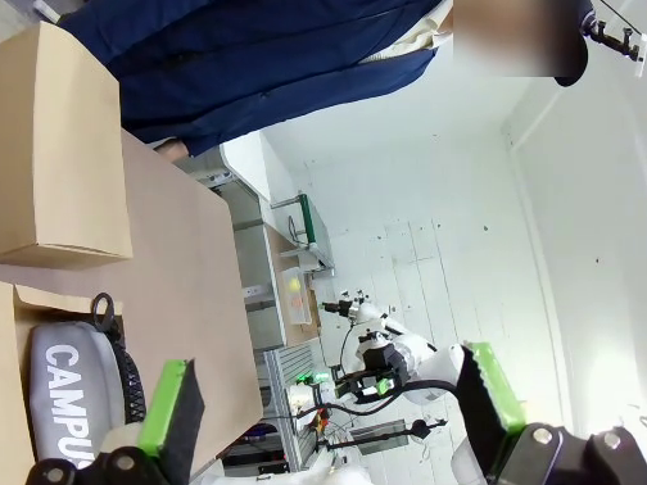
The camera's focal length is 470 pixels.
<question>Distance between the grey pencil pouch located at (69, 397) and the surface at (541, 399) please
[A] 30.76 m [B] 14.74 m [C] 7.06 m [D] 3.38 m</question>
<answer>[D] 3.38 m</answer>
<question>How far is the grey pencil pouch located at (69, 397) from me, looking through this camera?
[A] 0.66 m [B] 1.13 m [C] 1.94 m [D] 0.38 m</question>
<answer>[D] 0.38 m</answer>
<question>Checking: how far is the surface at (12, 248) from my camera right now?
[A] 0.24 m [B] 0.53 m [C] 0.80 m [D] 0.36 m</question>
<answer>[D] 0.36 m</answer>
